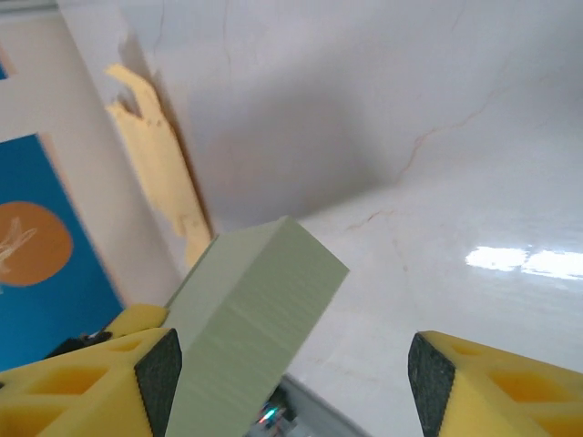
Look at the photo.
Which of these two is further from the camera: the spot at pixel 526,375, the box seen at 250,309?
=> the box seen at 250,309
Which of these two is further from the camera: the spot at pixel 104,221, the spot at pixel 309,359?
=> the spot at pixel 104,221
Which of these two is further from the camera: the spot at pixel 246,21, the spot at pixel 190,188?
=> the spot at pixel 190,188
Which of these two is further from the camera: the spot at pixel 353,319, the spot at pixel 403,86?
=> the spot at pixel 353,319
